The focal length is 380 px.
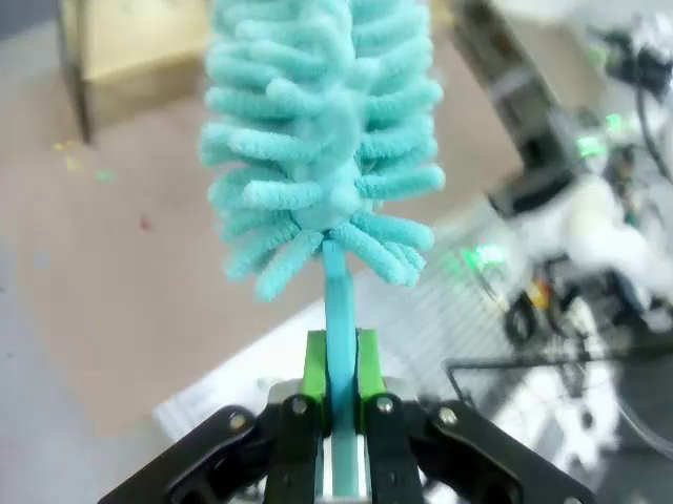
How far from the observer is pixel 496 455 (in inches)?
3.30

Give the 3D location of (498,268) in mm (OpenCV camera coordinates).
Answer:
(449, 29, 997)

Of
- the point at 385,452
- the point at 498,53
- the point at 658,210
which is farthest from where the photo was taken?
the point at 498,53

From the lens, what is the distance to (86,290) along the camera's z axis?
467 mm

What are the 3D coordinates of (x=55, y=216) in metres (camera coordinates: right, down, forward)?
(-0.423, -0.062, 0.461)

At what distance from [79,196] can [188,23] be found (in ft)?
1.007

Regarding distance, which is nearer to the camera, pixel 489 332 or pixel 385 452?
pixel 385 452

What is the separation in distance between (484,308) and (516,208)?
53.00 inches

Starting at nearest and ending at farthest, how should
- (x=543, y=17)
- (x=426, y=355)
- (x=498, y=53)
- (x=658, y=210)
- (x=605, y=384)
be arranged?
(x=426, y=355) < (x=605, y=384) < (x=543, y=17) < (x=658, y=210) < (x=498, y=53)

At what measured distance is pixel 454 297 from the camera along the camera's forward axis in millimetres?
972

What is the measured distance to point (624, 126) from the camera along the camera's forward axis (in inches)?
54.82

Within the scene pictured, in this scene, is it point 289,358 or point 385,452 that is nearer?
point 385,452

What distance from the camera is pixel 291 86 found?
3.99 inches

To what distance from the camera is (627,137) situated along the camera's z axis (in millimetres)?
1394

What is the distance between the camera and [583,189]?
0.800 metres

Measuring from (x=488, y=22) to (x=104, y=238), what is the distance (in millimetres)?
3559

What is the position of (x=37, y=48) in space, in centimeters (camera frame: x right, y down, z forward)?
(-56.2, -39.2, 47.2)

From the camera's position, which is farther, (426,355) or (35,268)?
(426,355)

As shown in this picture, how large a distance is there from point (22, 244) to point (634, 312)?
9.376 ft

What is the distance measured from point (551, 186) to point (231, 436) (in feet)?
7.922

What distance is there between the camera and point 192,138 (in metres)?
0.591

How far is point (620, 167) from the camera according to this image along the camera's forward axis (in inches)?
72.07

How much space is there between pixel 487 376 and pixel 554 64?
5.555ft
